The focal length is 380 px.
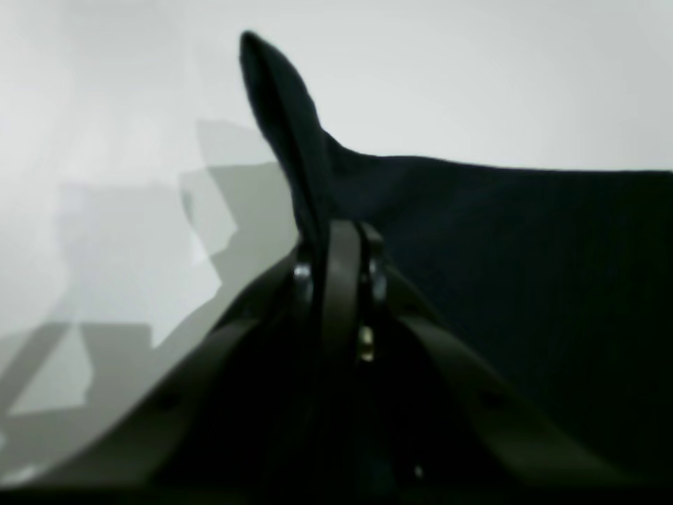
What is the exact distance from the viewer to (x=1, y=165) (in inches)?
5.53

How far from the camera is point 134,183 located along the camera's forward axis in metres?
0.153

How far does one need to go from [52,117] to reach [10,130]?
0.050ft

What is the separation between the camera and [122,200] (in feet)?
0.491

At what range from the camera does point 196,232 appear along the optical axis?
6.07 inches

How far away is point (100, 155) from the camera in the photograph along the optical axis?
0.152 metres

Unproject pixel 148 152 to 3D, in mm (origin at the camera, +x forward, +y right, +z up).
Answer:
(157, -78, 41)

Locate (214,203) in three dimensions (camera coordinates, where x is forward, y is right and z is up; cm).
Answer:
(15.9, -5.1, 2.0)

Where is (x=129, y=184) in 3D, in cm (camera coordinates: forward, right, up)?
(15.2, -8.3, 2.7)

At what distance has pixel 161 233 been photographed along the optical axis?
15.1 cm

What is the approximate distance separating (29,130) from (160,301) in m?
0.085

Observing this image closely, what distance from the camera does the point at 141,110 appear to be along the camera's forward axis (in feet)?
0.525

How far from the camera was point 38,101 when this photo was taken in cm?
15.0

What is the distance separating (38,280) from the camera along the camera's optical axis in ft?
0.439
